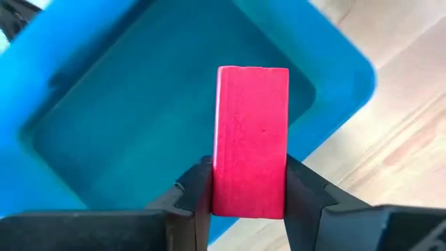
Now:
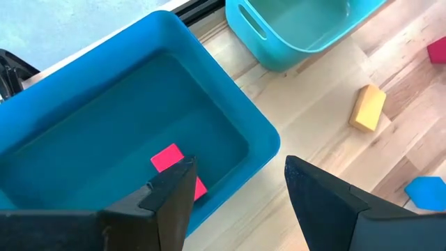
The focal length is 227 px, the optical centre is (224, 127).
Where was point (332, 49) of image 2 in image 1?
out of view
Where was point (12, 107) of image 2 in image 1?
[10, 61]
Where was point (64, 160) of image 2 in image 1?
[92, 124]
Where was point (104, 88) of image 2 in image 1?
[124, 30]
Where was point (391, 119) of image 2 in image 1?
out of view
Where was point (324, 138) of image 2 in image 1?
[445, 82]
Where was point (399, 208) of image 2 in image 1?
on the gripper
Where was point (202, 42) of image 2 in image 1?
out of view
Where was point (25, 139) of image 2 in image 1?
[48, 101]
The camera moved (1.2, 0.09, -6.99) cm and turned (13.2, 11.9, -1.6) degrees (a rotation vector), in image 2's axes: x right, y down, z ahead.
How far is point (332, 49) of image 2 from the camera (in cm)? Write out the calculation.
Same point in image 1: out of view, so can't triangulate
Depth ~ 32.6 cm
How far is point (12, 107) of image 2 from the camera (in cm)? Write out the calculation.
Same point in image 1: (10, 61)
Lens distortion: small
Corrected for the turn = (10, 61) rotated by (-13.2, -11.9, 1.6) degrees = (-85, 98)
Disparity in x = -85 - 12 = -97 px
Pixels from centre = -85 - 224 = -309 px
Depth = (focal length * move right - pixels from centre * move ahead) / disparity = (227 * 1.2 - (-309) * (-6.99)) / (-97) = (272.4 - 2159.91) / (-97) = -1887.51 / (-97) = 19.5 cm
